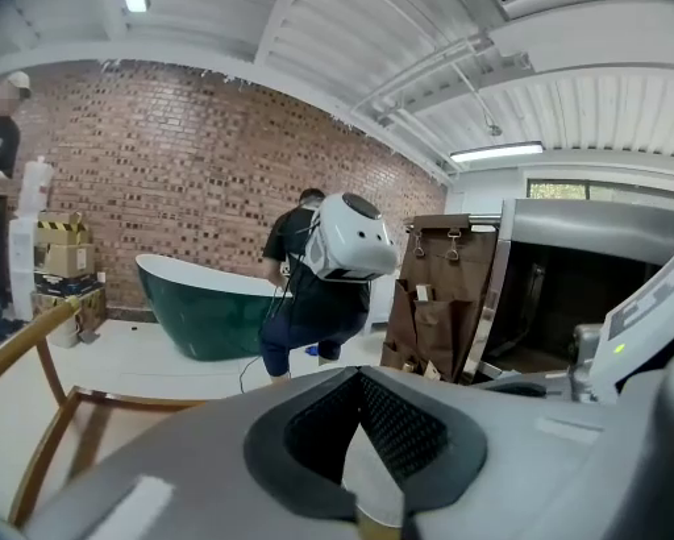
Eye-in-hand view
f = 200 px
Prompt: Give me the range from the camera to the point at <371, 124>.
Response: 2.17 m

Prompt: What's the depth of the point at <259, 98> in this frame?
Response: 1.58 m

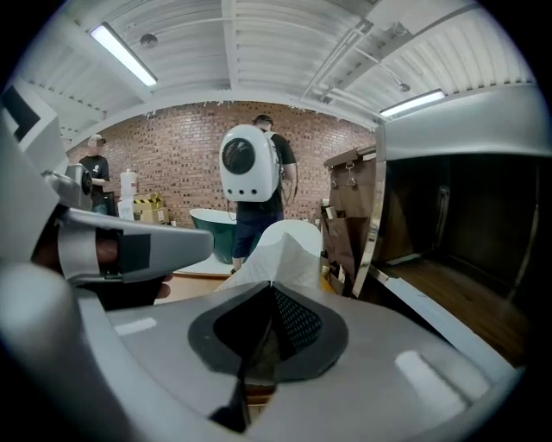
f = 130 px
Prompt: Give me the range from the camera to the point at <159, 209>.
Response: 1.60 m

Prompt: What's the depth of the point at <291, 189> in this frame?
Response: 2.17 m

